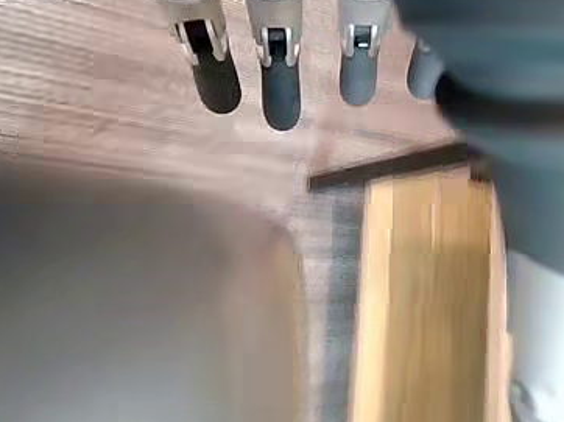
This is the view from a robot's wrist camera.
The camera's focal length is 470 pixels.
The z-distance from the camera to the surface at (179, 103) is 486 mm.
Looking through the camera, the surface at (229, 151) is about 510 mm away.
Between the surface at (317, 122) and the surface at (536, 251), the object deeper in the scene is the surface at (317, 122).
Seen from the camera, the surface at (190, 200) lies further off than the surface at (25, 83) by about 64 mm.
